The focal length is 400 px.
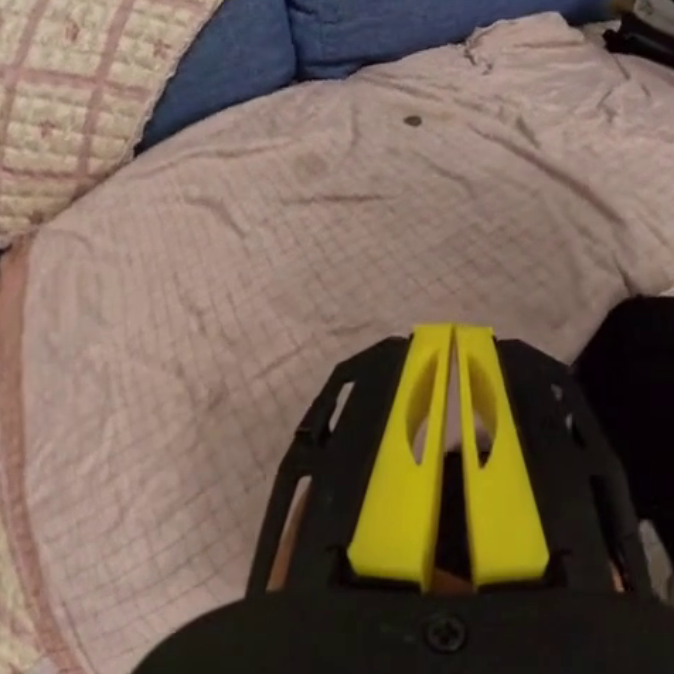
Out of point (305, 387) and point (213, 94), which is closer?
point (305, 387)

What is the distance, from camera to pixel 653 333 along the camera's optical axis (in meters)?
0.308

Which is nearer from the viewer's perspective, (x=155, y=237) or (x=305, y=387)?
(x=305, y=387)

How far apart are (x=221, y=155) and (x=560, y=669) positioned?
2.514 feet

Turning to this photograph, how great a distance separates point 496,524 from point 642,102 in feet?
2.942

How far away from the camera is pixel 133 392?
440 millimetres

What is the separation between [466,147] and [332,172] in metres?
0.206

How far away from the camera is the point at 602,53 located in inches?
27.30

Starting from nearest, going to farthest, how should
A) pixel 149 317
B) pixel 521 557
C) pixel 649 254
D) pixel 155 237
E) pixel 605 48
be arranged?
1. pixel 521 557
2. pixel 649 254
3. pixel 149 317
4. pixel 155 237
5. pixel 605 48

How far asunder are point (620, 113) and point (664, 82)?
10.29 inches

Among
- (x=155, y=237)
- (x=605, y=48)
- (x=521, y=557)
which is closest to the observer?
(x=521, y=557)

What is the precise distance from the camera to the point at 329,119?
670mm

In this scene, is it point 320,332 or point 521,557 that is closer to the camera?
point 521,557

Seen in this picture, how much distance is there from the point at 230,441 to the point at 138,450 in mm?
114

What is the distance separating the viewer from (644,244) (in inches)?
14.88

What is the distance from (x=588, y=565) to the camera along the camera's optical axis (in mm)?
51

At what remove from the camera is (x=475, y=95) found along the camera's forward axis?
24.74 inches

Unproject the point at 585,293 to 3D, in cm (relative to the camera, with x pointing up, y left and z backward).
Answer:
(4.6, -26.0, -36.4)

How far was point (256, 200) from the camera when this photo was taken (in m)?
0.572

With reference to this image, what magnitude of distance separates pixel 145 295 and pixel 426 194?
1.306ft

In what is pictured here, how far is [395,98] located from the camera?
0.671m

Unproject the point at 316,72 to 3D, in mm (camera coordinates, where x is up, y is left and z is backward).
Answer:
(577, 79, -787)

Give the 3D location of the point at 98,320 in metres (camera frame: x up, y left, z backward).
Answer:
(0.020, 0.337, -0.525)
